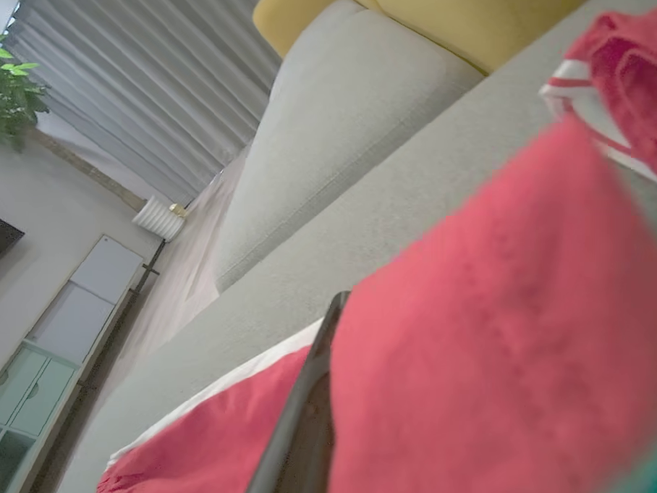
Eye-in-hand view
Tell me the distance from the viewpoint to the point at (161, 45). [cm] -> 335.0 centimetres.
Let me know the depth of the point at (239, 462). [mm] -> 168 millimetres.
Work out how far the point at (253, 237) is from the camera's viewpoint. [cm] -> 60.3 centimetres.
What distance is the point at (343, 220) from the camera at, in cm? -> 31.5 centimetres.
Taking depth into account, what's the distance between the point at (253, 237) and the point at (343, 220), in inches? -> 12.5 inches.
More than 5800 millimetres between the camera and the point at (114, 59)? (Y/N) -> N.
